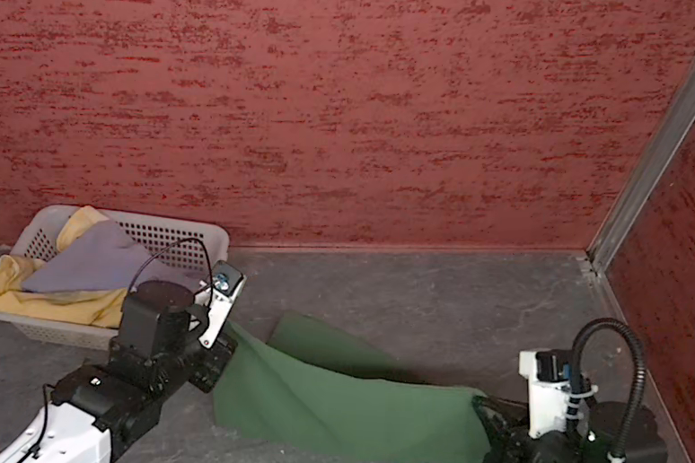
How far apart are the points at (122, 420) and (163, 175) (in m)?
0.67
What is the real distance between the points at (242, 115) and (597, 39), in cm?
54.0
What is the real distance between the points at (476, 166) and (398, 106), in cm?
19.6
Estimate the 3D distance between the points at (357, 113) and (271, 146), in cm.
15.2
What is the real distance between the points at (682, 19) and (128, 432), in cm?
96.8
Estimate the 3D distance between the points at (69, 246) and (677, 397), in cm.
105.7
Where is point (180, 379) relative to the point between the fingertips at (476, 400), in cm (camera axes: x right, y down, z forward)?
-34.4, -3.8, -11.4
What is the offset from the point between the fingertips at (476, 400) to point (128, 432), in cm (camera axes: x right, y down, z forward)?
-37.8, 0.1, -20.6
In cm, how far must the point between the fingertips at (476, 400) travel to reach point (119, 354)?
43.3
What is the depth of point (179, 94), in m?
1.02
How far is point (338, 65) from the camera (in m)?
0.98
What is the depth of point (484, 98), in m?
1.03
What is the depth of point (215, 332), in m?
0.72
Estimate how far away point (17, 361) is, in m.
1.09
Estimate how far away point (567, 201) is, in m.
1.21
